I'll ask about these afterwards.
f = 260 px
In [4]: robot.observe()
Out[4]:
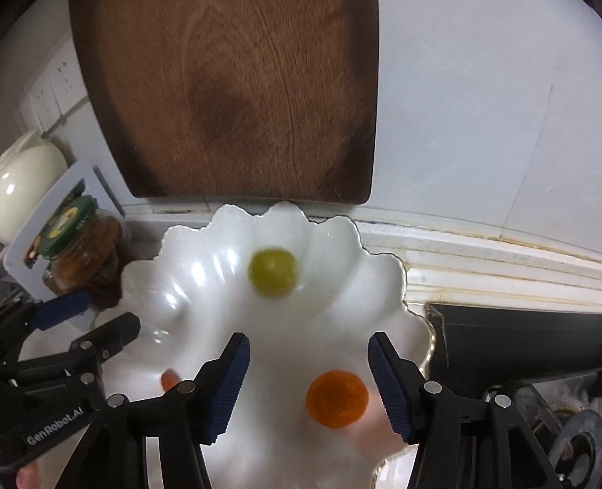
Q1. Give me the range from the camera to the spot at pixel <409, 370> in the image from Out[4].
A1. About 8.0 centimeters.

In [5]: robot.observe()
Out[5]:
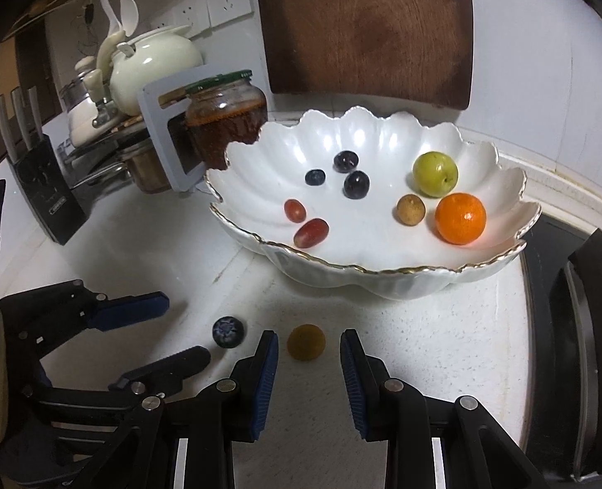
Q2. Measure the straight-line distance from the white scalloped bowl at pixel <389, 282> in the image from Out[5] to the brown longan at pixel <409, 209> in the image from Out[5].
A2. About 11.4 centimeters.

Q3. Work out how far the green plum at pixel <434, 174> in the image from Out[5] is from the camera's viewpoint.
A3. About 21.8 centimeters.

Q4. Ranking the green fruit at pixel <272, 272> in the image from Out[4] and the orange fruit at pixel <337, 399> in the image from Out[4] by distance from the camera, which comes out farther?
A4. The green fruit.

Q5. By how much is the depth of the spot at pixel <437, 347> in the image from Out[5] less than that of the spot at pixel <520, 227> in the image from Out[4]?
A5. 6.3 centimeters.

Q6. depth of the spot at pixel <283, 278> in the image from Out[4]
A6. About 24.8 centimeters.

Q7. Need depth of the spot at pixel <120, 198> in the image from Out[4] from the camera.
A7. About 31.5 centimeters.

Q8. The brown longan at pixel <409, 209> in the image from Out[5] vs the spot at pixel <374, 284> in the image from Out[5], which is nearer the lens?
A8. The spot at pixel <374, 284> in the image from Out[5].

